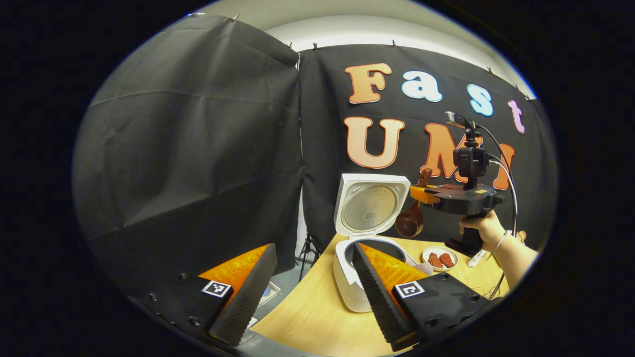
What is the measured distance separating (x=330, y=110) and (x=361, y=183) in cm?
66.4

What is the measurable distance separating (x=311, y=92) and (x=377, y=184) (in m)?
0.802

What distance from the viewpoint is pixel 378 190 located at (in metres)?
0.417

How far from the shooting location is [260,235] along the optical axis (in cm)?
68.9

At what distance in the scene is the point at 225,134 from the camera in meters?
0.478

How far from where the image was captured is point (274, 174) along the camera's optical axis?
755 mm

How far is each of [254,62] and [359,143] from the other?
715 millimetres

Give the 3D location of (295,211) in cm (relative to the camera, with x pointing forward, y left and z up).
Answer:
(100.4, 14.2, -23.8)

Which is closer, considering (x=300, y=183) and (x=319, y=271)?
(x=319, y=271)

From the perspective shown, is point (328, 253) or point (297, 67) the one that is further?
point (297, 67)

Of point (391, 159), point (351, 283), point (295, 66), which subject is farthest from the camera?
point (295, 66)

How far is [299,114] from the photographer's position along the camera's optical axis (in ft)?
3.035

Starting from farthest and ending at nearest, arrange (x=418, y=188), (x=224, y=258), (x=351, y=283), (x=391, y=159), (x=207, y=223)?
1. (x=391, y=159)
2. (x=224, y=258)
3. (x=207, y=223)
4. (x=351, y=283)
5. (x=418, y=188)

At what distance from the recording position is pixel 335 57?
770 millimetres

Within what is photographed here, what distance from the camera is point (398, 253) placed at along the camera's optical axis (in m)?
0.436

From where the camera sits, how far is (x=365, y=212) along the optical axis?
1.467ft

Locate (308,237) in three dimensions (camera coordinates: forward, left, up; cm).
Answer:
(116.6, 6.5, -51.2)

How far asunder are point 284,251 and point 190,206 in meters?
0.844

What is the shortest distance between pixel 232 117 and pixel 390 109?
73.2cm

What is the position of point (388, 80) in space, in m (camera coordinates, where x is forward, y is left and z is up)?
(0.674, -0.389, 0.611)

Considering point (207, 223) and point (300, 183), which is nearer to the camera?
point (207, 223)

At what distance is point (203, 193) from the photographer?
1.376 feet

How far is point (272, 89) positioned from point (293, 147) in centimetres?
38.5
